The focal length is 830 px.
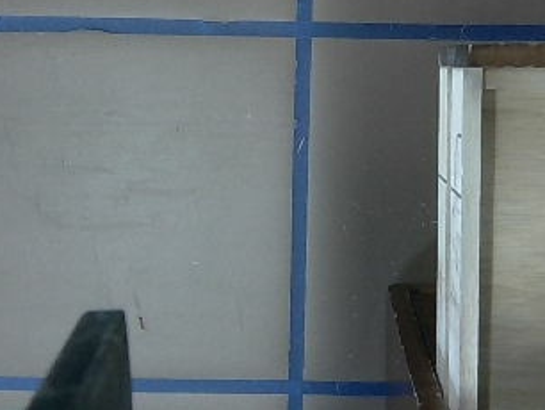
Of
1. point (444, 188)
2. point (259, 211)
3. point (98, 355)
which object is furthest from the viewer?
point (259, 211)

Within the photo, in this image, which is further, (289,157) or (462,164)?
(289,157)

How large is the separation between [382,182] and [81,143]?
19.2 centimetres

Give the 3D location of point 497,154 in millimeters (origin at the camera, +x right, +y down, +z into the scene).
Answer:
(109, -24, 400)

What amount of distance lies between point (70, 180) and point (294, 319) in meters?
0.170

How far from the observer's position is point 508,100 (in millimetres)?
395

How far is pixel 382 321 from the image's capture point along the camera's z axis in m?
0.553

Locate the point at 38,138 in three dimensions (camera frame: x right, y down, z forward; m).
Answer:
(-0.147, -0.042, 0.531)

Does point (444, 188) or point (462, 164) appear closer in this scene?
point (462, 164)

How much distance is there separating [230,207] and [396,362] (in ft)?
0.460

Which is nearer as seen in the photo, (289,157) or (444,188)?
(444,188)

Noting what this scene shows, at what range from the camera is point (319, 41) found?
19.98 inches

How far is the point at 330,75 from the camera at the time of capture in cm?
51.3

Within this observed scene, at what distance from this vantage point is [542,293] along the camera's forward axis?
41.0 centimetres

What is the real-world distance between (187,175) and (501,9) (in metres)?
0.222

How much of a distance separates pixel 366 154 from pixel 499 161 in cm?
13.5

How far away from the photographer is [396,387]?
514 millimetres

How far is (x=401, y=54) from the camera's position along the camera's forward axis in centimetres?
50.7

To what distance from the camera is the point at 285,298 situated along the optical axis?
552mm

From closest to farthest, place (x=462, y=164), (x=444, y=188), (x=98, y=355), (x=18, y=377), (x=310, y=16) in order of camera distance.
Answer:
(x=98, y=355) → (x=462, y=164) → (x=444, y=188) → (x=310, y=16) → (x=18, y=377)

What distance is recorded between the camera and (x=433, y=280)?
0.545 meters

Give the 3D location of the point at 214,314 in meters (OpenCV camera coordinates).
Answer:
(-0.037, 0.071, 0.557)

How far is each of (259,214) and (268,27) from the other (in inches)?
4.71
